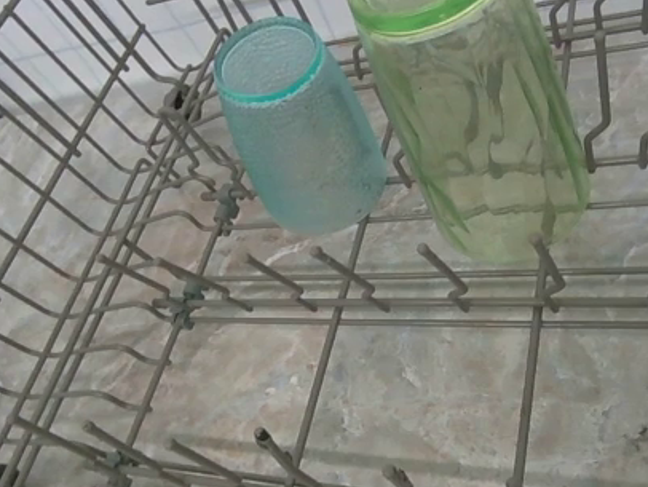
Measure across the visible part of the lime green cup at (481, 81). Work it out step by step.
Physical size ≈ 6.7 cm
Edge pixels: (389, 114), (551, 57)
Size in the image = √((551 − 389)² + (114 − 57)²) = 172 px
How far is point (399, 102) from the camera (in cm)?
24.3
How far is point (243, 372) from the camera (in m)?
0.39
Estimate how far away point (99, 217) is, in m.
0.53
